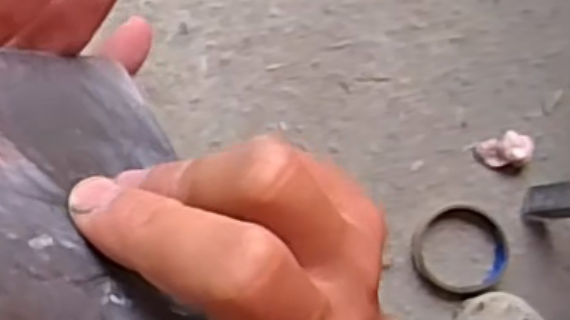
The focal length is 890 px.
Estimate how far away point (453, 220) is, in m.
0.800
